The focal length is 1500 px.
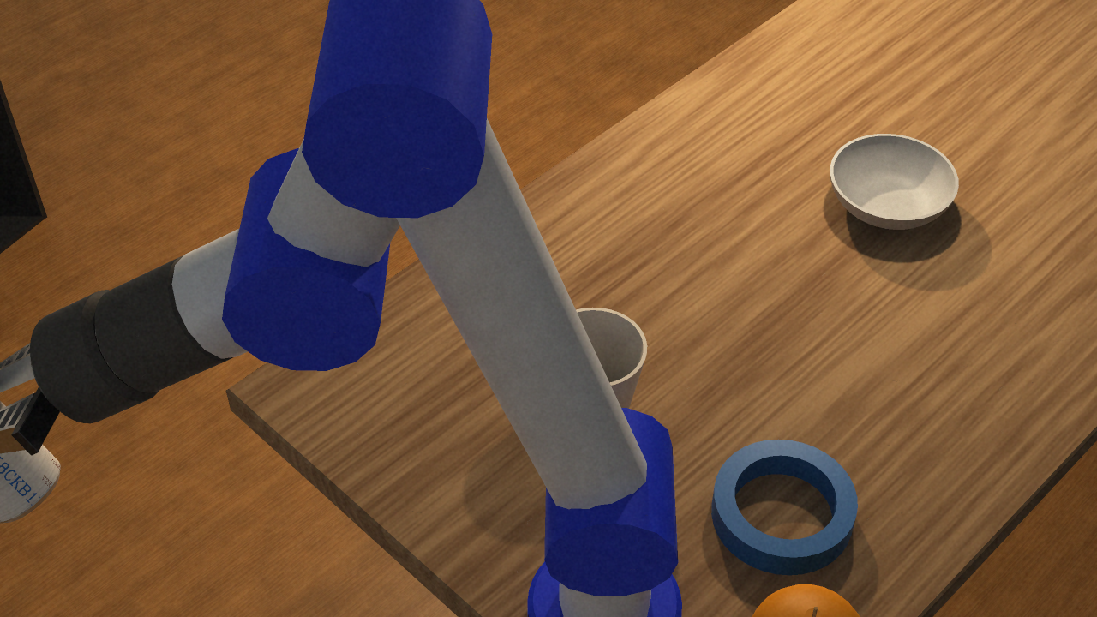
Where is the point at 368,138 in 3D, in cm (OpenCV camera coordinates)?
(-8.1, -7.7, 67.6)

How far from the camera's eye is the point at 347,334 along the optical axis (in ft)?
2.60

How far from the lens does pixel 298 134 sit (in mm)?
2535

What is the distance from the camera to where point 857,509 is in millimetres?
1115

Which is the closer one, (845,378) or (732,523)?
(732,523)

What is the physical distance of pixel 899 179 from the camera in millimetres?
1384

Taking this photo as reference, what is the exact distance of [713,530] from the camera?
3.710 ft

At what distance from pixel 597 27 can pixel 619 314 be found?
1.64 meters

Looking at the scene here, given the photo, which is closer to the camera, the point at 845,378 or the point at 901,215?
the point at 845,378

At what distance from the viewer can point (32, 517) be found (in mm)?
2013

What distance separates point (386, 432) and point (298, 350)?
0.40 m

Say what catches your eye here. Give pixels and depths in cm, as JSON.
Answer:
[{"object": "bowl", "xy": [893, 181], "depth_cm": 138.4}]

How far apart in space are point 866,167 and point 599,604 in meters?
0.57

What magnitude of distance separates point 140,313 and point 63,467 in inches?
52.84

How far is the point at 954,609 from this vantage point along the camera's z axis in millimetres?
1920

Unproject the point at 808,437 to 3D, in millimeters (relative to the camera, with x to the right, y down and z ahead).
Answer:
(206, 102, 1190)

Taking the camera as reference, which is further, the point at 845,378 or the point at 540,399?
the point at 845,378

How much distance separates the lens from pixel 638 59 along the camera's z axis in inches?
105.18
